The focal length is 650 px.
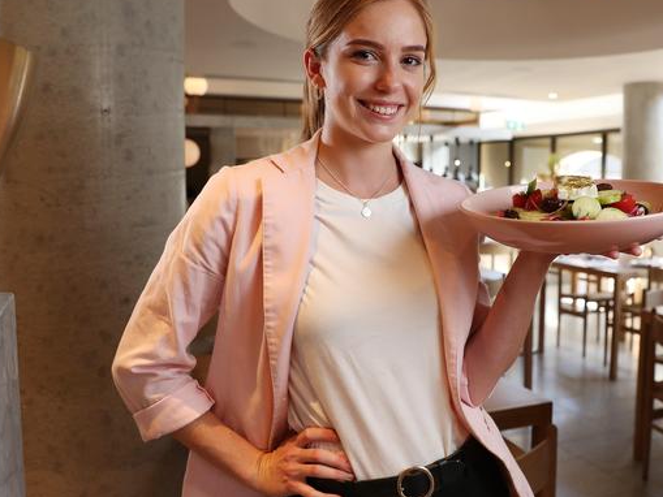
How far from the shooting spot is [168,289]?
3.37 feet

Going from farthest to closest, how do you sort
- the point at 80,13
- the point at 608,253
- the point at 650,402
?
the point at 650,402 → the point at 80,13 → the point at 608,253

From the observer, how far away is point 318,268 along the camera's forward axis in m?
1.06

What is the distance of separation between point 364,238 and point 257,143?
37.5 feet

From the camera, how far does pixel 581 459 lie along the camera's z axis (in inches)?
141

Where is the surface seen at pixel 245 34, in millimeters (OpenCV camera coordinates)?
(-780, -1952, 5956)

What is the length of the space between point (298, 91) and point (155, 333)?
1010 centimetres

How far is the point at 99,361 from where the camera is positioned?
1.63 meters

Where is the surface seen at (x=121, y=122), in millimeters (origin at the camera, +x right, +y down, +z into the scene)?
(-505, -304, 1598)

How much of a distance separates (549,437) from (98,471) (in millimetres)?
1161

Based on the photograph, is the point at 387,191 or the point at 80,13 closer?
the point at 387,191

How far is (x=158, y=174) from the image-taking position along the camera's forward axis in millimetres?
1690

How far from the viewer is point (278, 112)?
457 inches

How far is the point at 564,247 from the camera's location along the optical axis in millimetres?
991

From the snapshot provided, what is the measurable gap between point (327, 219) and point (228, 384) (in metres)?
0.33

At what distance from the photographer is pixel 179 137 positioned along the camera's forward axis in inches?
69.3

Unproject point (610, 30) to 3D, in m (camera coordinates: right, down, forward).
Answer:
(2.64, -2.07, 6.01)

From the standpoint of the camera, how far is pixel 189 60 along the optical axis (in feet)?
23.5

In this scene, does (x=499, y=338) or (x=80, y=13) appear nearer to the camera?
(x=499, y=338)

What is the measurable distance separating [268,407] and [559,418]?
3582mm

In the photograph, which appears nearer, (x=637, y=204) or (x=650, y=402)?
(x=637, y=204)

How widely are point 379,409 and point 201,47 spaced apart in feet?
19.9

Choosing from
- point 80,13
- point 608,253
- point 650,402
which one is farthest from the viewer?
point 650,402
